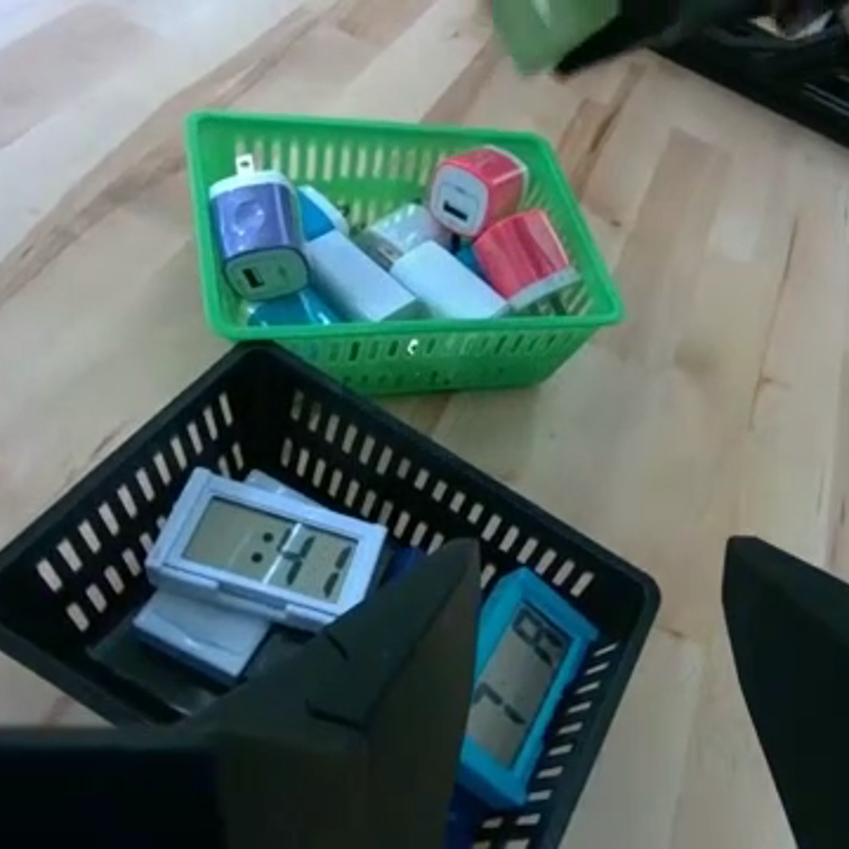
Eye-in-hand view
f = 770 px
<question>Given a 15 inches finger opening, is the green basket near 366,161 too wide?
[1] Yes [2] No</question>
<answer>2</answer>
<question>If the robot picked up the black basket near 265,416 and carried it over to the green basket near 366,161, would it move up or down in the image?
[1] up [2] down</question>
<answer>1</answer>
<question>Should the black basket near 265,416 go left or right if it is to be horizontally centred in this photo?
[1] right [2] left</question>
<answer>1</answer>
